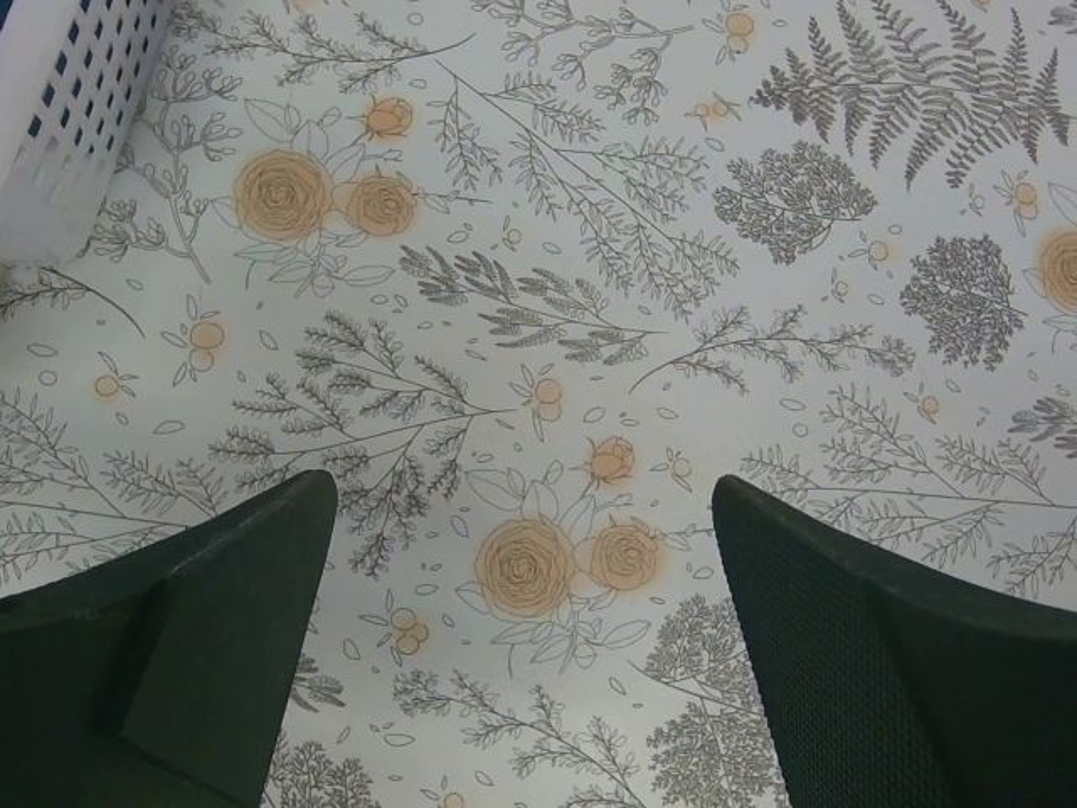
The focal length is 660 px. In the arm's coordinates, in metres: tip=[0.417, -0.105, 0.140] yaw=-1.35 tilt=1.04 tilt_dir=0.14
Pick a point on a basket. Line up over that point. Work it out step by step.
Basket: at (76, 58)
Spot straight below the gripper: (484, 502)
Error right in the picture: about -0.135 m
Error up in the picture: about 0.135 m
Picture right, in the arm's axes = (cos(yaw), sin(yaw)) = (cos(-1.35), sin(-1.35)) = (0.219, -0.976)
Picture up, in the arm's axes = (-sin(yaw), cos(yaw)) = (0.976, 0.219)
Move = error right * picture right + error up * picture up = -0.135 * (0.219, -0.976) + 0.135 * (0.976, 0.219) = (0.102, 0.161) m
New position = tip + move = (0.417, -0.105) + (0.102, 0.161) = (0.519, 0.056) m
Length of the move = sqrt(0.102^2 + 0.161^2) = 0.191 m
Lined up before the move (within 0.02 m)? 0.191 >= 0.02, so no
